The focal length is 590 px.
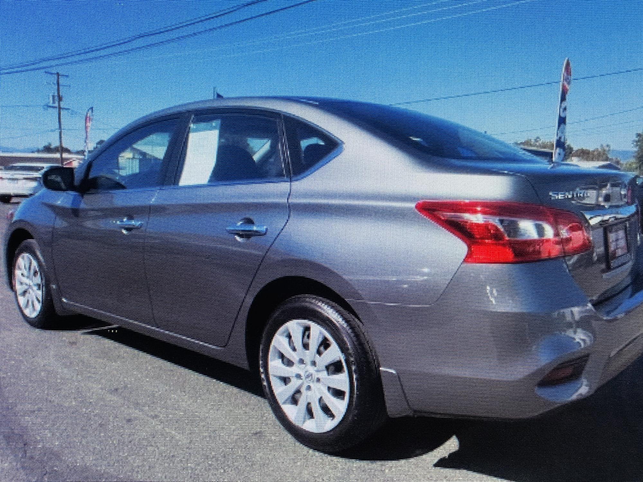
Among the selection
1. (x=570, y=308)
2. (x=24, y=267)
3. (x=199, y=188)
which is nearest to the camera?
(x=570, y=308)

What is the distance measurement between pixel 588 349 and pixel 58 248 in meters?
3.29

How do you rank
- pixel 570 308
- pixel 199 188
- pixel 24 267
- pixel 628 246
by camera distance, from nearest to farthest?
pixel 570 308 < pixel 628 246 < pixel 199 188 < pixel 24 267

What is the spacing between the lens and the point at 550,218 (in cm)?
213

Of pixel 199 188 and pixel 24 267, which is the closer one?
pixel 199 188

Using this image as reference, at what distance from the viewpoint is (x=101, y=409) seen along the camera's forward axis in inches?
119

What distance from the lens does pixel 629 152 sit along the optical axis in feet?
34.7

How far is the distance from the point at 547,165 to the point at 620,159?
12.7 m

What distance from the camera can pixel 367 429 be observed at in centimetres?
245

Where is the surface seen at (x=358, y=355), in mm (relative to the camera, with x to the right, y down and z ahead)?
(149, 460, 2375)

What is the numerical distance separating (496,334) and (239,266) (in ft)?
3.99

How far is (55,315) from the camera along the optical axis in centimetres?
429

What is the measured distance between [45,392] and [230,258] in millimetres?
1407

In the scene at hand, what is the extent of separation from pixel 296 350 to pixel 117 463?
89 cm

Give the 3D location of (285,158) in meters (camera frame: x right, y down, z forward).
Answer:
(-0.17, -0.39, 2.82)

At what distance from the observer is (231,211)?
284 cm

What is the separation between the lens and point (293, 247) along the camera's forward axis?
2.52m

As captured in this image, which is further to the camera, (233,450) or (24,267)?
(24,267)

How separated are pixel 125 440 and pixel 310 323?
3.38 feet

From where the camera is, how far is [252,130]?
305cm

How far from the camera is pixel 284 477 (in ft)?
7.95

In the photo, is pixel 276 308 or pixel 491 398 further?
pixel 276 308

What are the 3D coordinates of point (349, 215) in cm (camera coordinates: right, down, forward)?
(11, -11, 241)
